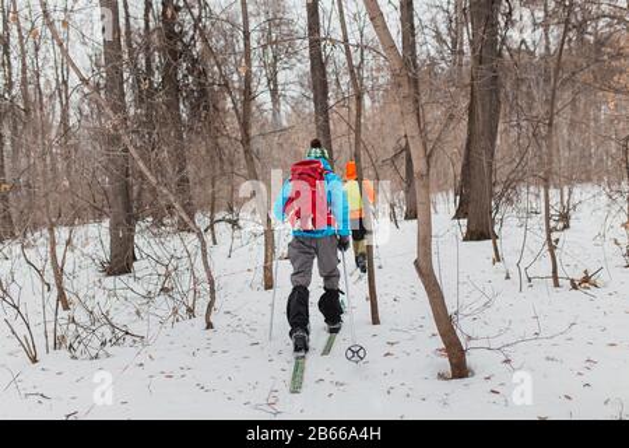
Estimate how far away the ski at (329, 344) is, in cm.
416.6
